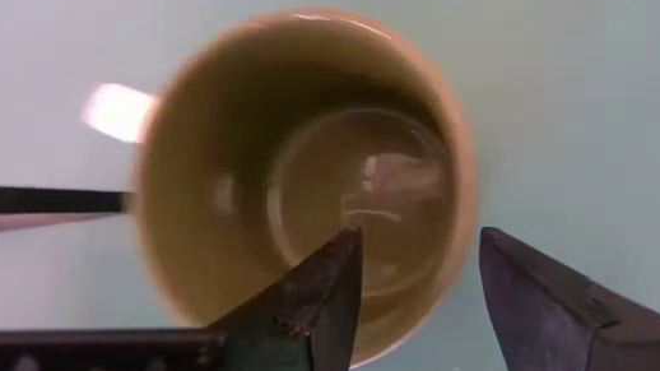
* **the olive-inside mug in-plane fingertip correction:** left 4.4 cm / up 1.2 cm
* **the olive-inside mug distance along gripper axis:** 6.6 cm
